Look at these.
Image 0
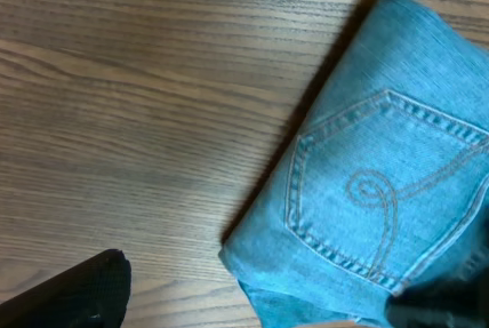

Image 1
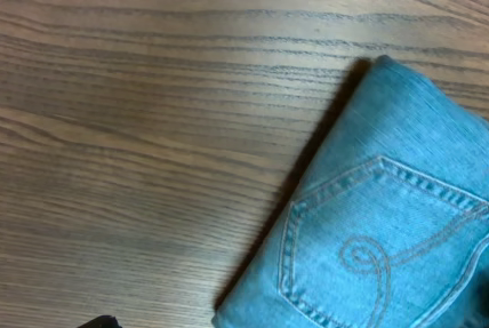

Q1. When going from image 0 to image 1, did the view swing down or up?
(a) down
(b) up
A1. b

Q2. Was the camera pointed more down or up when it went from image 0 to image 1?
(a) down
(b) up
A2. b

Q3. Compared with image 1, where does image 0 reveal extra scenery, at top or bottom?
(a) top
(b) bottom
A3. b

